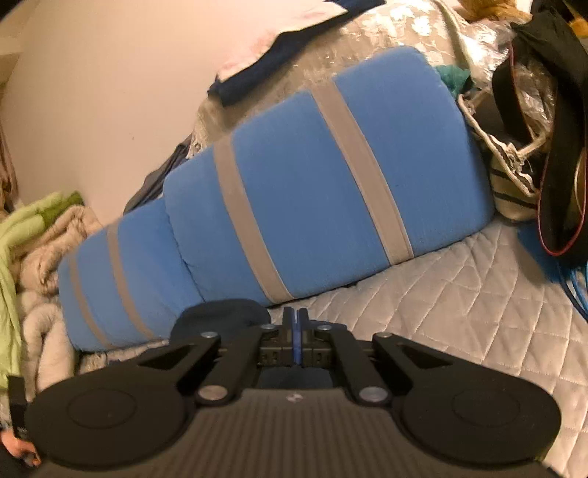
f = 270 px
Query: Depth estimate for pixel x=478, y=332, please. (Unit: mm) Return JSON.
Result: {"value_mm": 233}
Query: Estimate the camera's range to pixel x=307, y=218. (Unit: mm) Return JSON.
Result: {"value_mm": 422}
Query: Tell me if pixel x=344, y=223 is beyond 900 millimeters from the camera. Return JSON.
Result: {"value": false}
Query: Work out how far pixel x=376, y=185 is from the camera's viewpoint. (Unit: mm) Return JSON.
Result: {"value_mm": 379}
